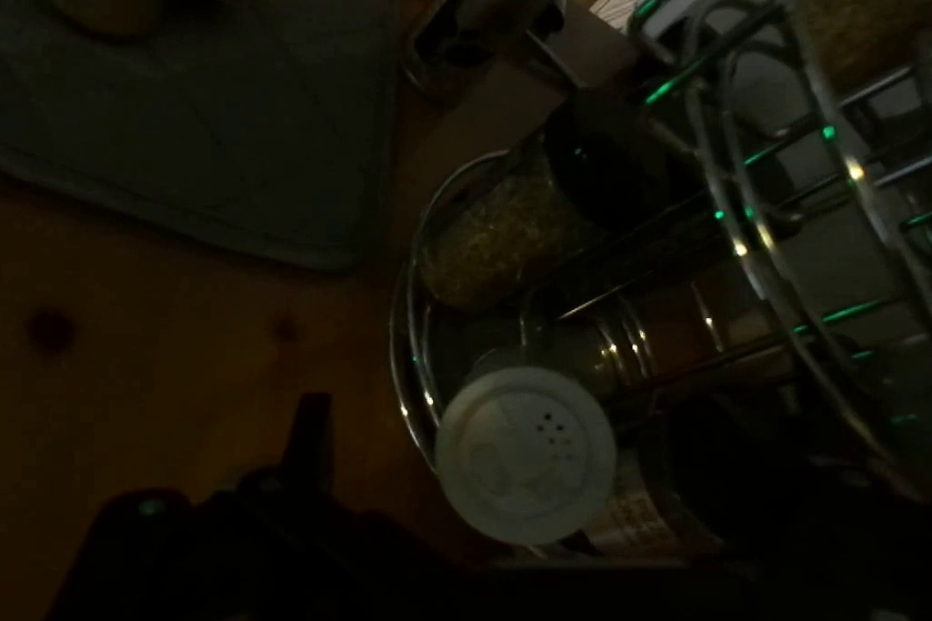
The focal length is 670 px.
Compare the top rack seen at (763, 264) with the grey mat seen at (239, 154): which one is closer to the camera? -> top rack
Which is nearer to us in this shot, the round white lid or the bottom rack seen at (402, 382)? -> round white lid
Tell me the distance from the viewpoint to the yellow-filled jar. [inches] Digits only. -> 8.5
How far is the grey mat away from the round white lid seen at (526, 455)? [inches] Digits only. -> 6.2
